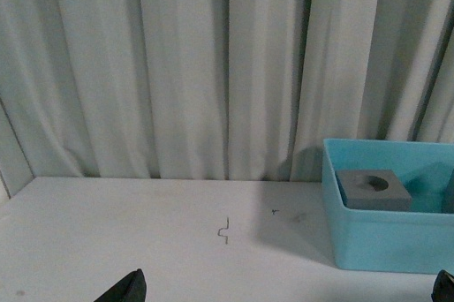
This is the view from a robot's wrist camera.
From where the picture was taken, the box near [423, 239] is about 17.2 in away.
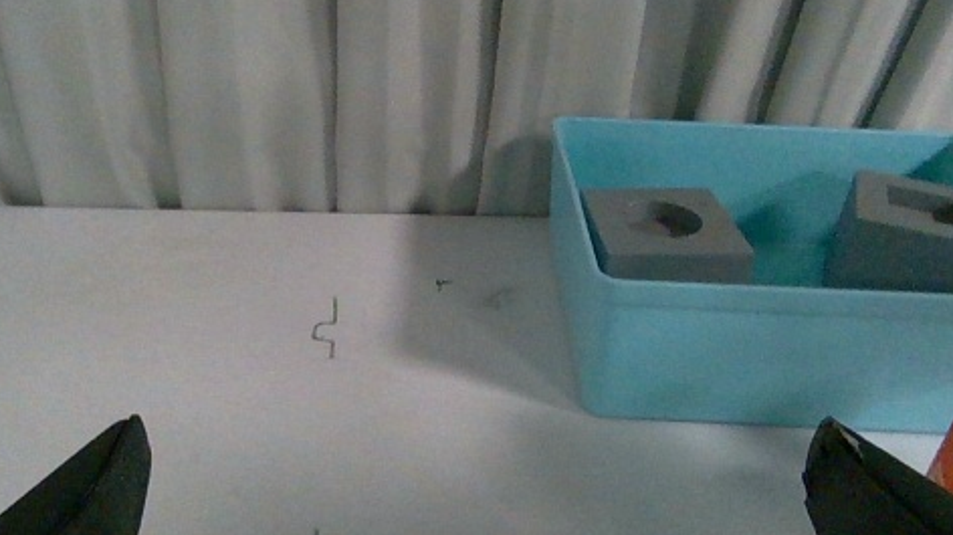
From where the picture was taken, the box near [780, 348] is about 17.3 in away.
